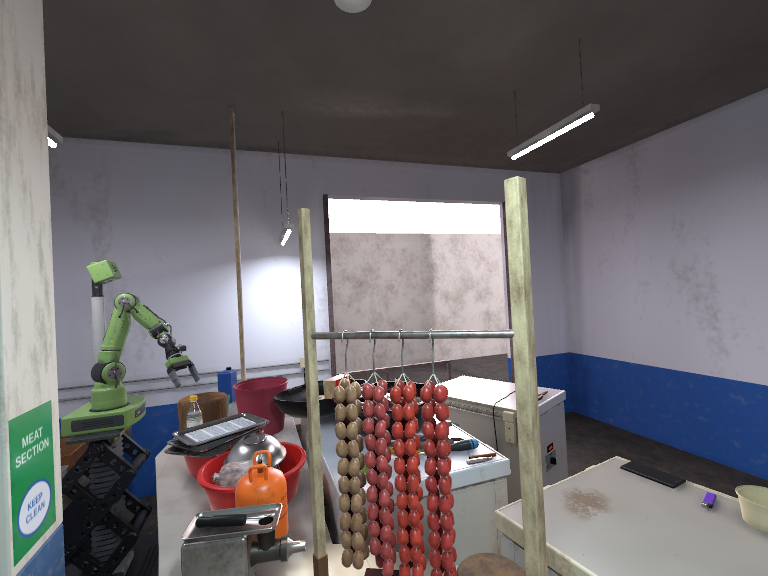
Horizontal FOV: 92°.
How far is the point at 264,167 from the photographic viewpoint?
314.7 cm

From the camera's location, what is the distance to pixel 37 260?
35.13 inches

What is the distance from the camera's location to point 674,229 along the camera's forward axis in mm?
3087

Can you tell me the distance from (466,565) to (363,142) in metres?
2.911

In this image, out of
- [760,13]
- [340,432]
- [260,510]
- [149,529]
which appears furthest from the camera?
[149,529]

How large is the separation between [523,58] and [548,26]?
0.803 feet

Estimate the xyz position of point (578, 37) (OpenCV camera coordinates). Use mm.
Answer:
(993, -1279, 1885)

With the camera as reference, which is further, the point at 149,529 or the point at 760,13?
the point at 149,529

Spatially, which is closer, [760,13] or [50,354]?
[50,354]

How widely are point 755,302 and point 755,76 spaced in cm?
149.2

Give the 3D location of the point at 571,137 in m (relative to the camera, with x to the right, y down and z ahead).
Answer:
(1.612, -1.294, 3.176)

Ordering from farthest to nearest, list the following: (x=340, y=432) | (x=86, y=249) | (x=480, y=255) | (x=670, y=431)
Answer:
(x=480, y=255) → (x=670, y=431) → (x=86, y=249) → (x=340, y=432)

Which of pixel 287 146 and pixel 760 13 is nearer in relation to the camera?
pixel 760 13

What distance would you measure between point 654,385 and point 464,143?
2732 millimetres

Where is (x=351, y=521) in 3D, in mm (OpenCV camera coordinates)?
(-69, 496, 785)

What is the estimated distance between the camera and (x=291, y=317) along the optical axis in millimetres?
3185

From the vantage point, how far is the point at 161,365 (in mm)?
2854

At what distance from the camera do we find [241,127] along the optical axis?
2.683 meters

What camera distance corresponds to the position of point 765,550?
81.4 cm

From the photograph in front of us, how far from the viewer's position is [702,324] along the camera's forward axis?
292.3cm

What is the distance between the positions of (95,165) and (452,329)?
625.7cm

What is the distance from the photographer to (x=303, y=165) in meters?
3.256

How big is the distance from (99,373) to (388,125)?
2348 mm
